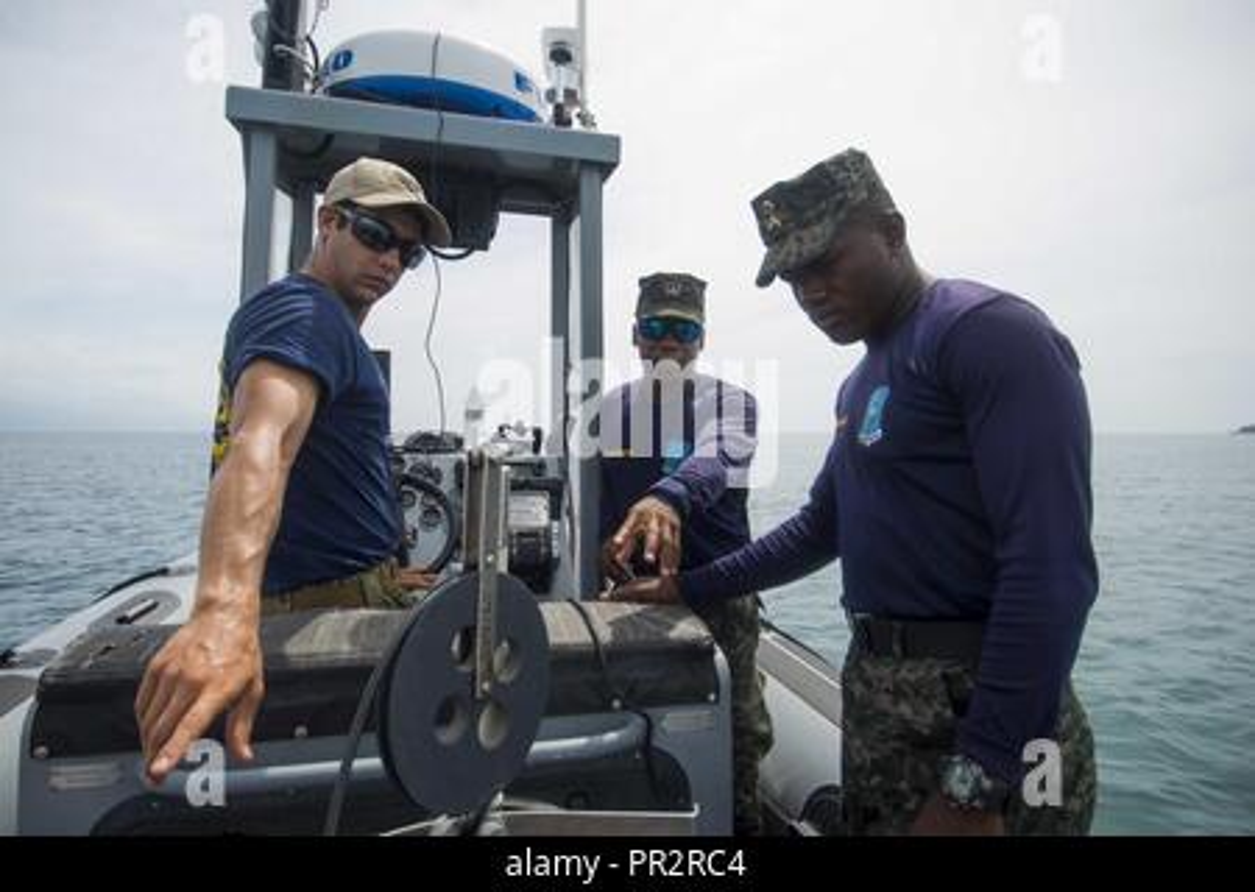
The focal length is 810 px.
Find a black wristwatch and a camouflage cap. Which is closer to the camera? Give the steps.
Black wristwatch: pixel (971, 784), depth ≈ 98.9 cm
Camouflage cap: pixel (815, 210), depth ≈ 125.3 cm
Depths: 98.9 < 125.3
Closer to the camera: black wristwatch
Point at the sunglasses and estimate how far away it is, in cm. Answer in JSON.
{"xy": [383, 238], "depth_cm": 135.3}
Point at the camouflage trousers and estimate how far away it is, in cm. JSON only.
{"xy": [927, 734], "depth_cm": 115.6}
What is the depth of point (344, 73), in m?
1.748
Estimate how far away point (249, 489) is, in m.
0.889
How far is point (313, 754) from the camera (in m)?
0.995
